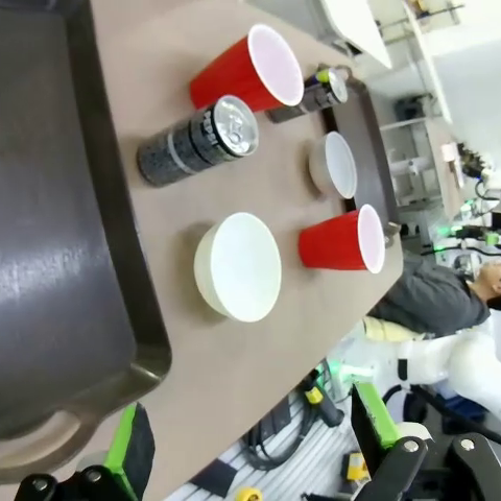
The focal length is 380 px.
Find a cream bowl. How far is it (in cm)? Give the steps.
Location: (238, 266)
Endpoints: (237, 213), (237, 319)
Size in pixels = 319 − 213 = 106 px
Real size ≈ 10.6 cm
Distance = focal length × real size ÷ size in pixels = 380 × 10.6 ÷ 106 = 38.0 cm
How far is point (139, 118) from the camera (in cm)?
35.7
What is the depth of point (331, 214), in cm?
66.5
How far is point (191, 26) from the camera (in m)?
0.433
